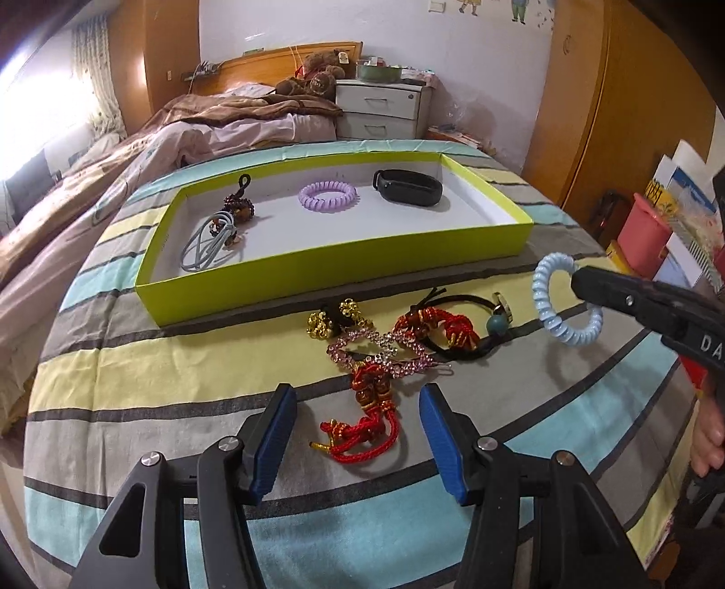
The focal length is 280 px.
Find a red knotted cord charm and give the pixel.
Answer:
(363, 431)

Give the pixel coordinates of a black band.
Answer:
[408, 187]

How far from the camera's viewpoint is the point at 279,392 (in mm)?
107

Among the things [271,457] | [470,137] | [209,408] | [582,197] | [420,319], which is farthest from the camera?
[470,137]

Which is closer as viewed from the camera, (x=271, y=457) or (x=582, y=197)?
(x=271, y=457)

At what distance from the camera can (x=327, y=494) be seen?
3.79 inches

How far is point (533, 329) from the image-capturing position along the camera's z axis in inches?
6.10

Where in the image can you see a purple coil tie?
(327, 197)

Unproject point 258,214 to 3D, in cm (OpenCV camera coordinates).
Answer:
(-8.8, -8.9, 21.9)

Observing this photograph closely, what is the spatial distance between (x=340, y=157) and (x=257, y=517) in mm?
288

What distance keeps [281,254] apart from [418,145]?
357 mm

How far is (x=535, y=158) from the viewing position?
103.7 cm

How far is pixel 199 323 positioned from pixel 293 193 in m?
0.160

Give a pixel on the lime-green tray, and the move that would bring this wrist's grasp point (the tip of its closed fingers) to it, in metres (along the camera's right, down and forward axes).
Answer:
(345, 263), offset (-0.008, -0.065, 0.023)

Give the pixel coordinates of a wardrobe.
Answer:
(612, 113)

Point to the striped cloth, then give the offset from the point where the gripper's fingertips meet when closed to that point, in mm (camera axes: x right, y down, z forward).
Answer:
[136, 372], offset (-129, -3, -10)

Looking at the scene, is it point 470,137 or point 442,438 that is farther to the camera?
point 470,137

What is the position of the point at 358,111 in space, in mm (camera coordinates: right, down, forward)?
(-7, -938, 1018)

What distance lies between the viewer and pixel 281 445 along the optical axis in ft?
0.296

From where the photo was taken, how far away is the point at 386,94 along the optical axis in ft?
3.017

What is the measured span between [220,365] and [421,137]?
142.5 cm

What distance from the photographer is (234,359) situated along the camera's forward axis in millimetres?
134

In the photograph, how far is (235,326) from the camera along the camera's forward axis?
146 millimetres
